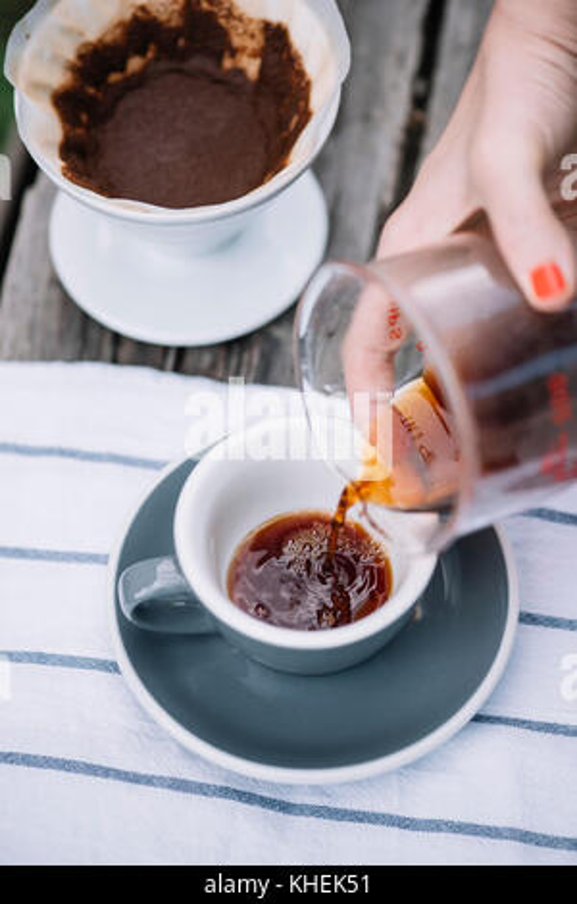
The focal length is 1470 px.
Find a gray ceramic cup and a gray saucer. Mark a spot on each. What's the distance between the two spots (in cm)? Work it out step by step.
Gray ceramic cup: pixel (216, 539), depth ≈ 52.5 cm
Gray saucer: pixel (333, 703), depth ≈ 50.6 cm
Difference in the image plane ≈ 6.9 cm
Depth difference = 52.5 − 50.6 = 1.9 cm
Straight-line distance = √(difference in the image plane² + depth difference²) = √(6.9² + 1.9²) = 7.2 cm
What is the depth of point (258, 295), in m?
0.621
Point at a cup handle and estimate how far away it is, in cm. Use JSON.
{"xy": [162, 599], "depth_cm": 50.0}
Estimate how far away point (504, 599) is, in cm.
51.5
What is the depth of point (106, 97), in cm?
62.2
